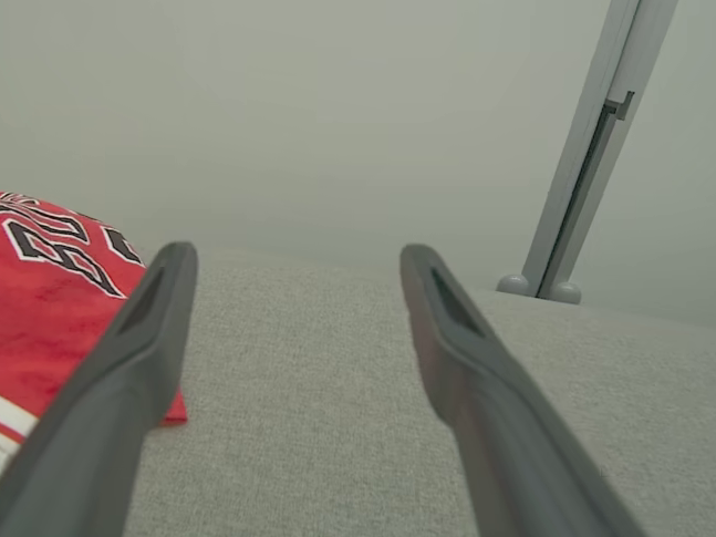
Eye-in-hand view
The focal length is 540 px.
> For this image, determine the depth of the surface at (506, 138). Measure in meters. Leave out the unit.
0.671
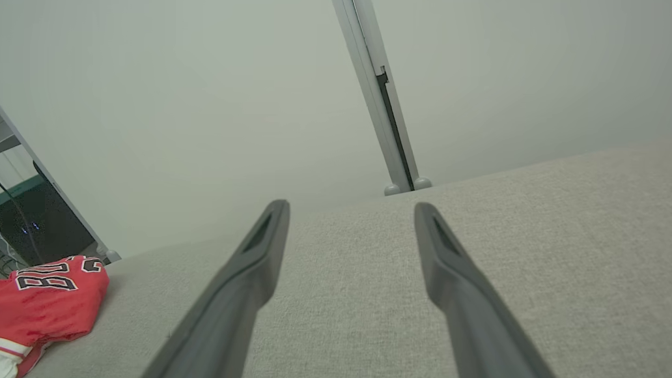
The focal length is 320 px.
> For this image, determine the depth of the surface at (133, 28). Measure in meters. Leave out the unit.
0.698
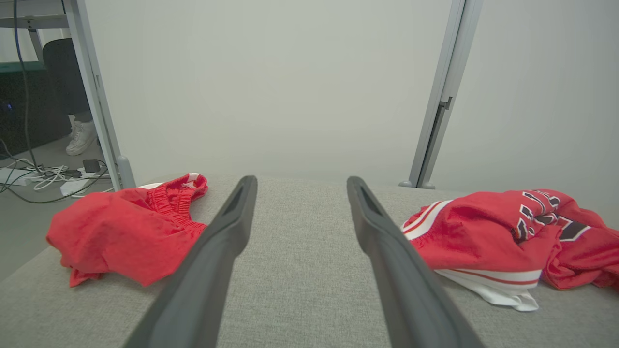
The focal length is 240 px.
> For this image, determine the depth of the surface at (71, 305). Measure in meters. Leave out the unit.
0.203
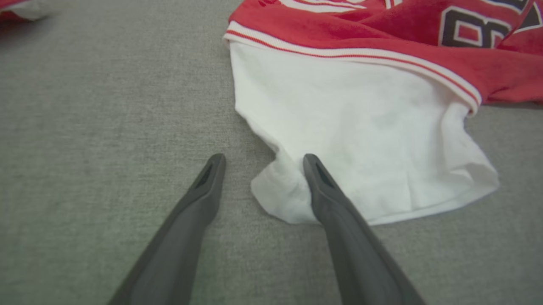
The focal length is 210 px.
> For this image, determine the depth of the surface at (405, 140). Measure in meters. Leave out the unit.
0.109
